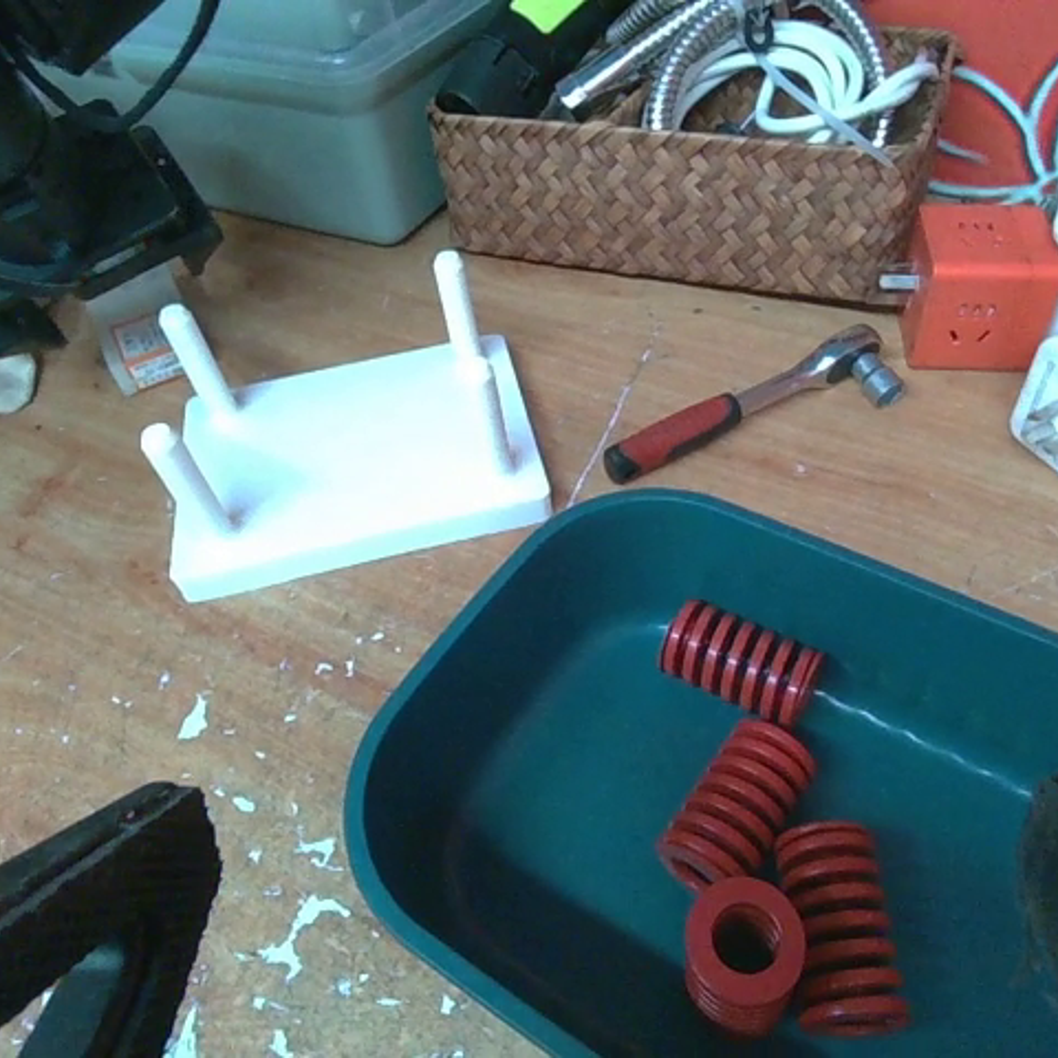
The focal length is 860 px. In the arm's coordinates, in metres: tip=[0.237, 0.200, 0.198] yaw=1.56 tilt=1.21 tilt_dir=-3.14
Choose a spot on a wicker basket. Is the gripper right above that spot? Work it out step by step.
Wicker basket: at (682, 177)
Spot straight below the gripper: below the picture
Gap right in the picture ≈ 0.026 m
Gap up in the picture ≈ 0.378 m
Picture right, in the arm's axes = (cos(yaw), sin(yaw)) = (cos(1.56), sin(1.56)) = (0.011, 1.000)
Picture up, in the arm's axes = (-sin(yaw), cos(yaw)) = (-1.000, 0.011)
Move = gap right × picture right + gap up × picture up = 0.026 × (0.011, 1.000) + 0.378 × (-1.000, 0.011) = (-0.378, 0.030) m
Target = tip + move = (0.237, 0.200) + (-0.378, 0.030) = (-0.141, 0.230) m
Distance to move = √((-0.378)² + 0.030²) = 0.379 m
Lined up (within 0.02 m)? 0.379 ≥ 0.02, so no
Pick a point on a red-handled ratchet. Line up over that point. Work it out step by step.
Red-handled ratchet: at (737, 408)
Spot straight below the gripper: below the picture
Gap right in the picture ≈ 0.046 m
Gap up in the picture ≈ 0.263 m
Picture right, in the arm's axes = (cos(yaw), sin(yaw)) = (cos(1.56), sin(1.56)) = (0.011, 1.000)
Picture up, in the arm's axes = (-sin(yaw), cos(yaw)) = (-1.000, 0.011)
Move = gap right × picture right + gap up × picture up = 0.046 × (0.011, 1.000) + 0.263 × (-1.000, 0.011) = (-0.262, 0.049) m
Target = tip + move = (0.237, 0.200) + (-0.262, 0.049) = (-0.025, 0.249) m
Distance to move = √((-0.262)² + 0.049²) = 0.267 m
Lined up before the move (within 0.02 m)? 0.267 ≥ 0.02, so no
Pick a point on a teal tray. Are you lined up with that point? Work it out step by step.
Teal tray: at (439, 728)
Spot straight below the gripper: below the picture
Gap right in the picture ≈ -0.061 m
Gap up in the picture ≈ 0.090 m
Picture right, in the arm's axes = (cos(yaw), sin(yaw)) = (cos(1.56), sin(1.56)) = (0.011, 1.000)
Picture up, in the arm's axes = (-sin(yaw), cos(yaw)) = (-1.000, 0.011)
Move = gap right × picture right + gap up × picture up = -0.061 × (0.011, 1.000) + 0.090 × (-1.000, 0.011) = (-0.091, -0.060) m
Target = tip + move = (0.237, 0.200) + (-0.091, -0.060) = (0.146, 0.140) m
Distance to move = √((-0.091)² + (-0.060)²) = 0.109 m
Lined up (within 0.02 m)? 0.109 ≥ 0.02, so no
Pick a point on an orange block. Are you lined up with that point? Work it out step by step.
Orange block: at (984, 283)
Spot straight below the gripper: below the picture
Gap right in the picture ≈ 0.159 m
Gap up in the picture ≈ 0.302 m
Picture right, in the arm's axes = (cos(yaw), sin(yaw)) = (cos(1.56), sin(1.56)) = (0.011, 1.000)
Picture up, in the arm's axes = (-sin(yaw), cos(yaw)) = (-1.000, 0.011)
Move = gap right × picture right + gap up × picture up = 0.159 × (0.011, 1.000) + 0.302 × (-1.000, 0.011) = (-0.300, 0.162) m
Target = tip + move = (0.237, 0.200) + (-0.300, 0.162) = (-0.063, 0.362) m
Distance to move = √((-0.300)² + 0.162²) = 0.341 m
Lined up (within 0.02 m)? 0.341 ≥ 0.02, so no
